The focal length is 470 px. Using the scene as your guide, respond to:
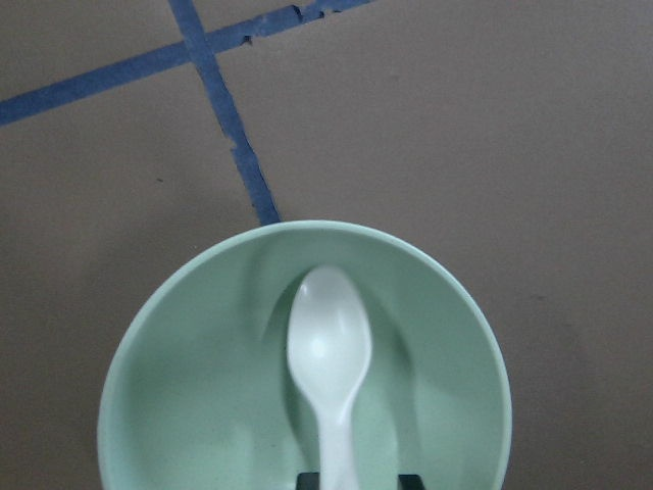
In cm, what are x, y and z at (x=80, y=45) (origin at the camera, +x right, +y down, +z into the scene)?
(-10.7, -8.8, 20.5)

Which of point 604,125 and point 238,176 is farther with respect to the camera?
point 604,125

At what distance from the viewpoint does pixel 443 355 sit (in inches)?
7.90

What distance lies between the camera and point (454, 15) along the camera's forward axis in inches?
9.18

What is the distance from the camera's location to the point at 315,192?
0.719 feet

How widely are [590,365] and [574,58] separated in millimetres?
156

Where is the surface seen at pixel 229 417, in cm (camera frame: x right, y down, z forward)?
(-4.1, 7.1, 19.8)

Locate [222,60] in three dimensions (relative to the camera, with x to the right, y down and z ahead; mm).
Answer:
(-47, -84, 214)

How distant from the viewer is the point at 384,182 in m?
0.225

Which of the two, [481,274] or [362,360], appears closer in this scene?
[362,360]

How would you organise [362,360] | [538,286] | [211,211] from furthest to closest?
[538,286]
[211,211]
[362,360]

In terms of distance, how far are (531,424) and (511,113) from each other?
0.153 meters

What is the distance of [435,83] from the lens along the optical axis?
0.757 feet

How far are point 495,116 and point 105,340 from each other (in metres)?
0.210

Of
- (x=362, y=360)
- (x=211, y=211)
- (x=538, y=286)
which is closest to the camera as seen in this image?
(x=362, y=360)

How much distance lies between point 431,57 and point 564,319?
0.475 ft

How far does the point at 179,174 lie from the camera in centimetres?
21.0

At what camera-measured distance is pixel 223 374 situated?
0.197 m

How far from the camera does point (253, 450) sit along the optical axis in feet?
0.656

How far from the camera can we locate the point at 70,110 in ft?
0.669

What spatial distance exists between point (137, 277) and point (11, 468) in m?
0.094

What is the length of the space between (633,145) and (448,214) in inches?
4.28

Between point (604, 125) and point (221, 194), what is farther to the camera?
point (604, 125)
